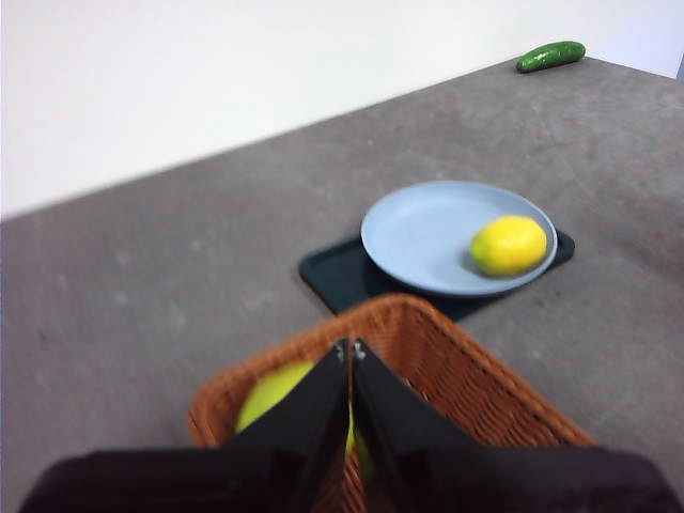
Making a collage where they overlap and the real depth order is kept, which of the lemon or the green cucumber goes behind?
The green cucumber
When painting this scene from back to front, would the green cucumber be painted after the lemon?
No
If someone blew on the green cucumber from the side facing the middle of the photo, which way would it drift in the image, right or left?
Right
